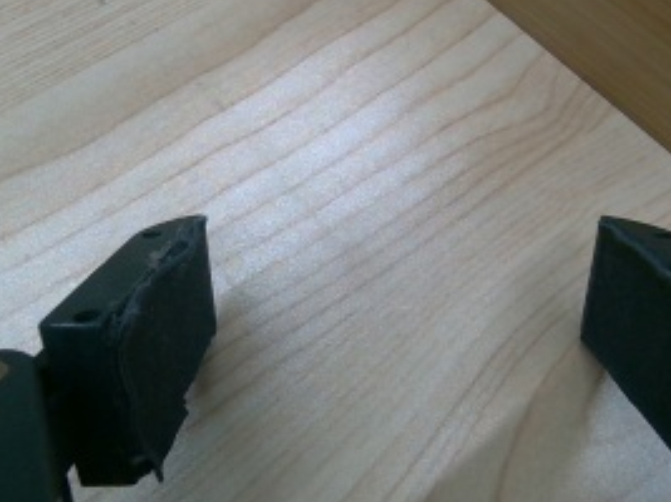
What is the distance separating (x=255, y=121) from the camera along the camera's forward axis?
12.3 cm

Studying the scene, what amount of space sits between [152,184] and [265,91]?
0.109ft

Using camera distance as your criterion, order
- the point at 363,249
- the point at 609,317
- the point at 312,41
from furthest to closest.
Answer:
the point at 312,41 → the point at 363,249 → the point at 609,317

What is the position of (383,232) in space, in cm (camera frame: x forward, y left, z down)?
(11.1, -1.0, -0.4)

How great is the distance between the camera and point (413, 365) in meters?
0.099

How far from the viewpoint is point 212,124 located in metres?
0.123

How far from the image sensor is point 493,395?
0.096m

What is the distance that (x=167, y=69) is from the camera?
130 millimetres

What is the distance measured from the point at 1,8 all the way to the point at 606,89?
146mm

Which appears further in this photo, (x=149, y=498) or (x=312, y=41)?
(x=312, y=41)

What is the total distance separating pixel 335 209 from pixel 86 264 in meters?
0.050

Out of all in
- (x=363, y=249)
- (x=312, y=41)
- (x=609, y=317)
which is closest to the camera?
(x=609, y=317)

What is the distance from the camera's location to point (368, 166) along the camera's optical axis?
0.117m

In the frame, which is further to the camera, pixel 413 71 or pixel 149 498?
pixel 413 71

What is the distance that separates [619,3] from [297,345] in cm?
9.3

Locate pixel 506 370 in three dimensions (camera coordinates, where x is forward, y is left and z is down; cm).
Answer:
(9.8, -3.1, 2.2)

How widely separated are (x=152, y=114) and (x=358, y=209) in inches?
2.04

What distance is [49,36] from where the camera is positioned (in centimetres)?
13.5

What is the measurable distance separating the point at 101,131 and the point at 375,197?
62mm

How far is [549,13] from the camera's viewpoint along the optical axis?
123 mm

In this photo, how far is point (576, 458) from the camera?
0.298 feet

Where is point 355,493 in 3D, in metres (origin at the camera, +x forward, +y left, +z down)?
(0.090, -0.003, 0.041)
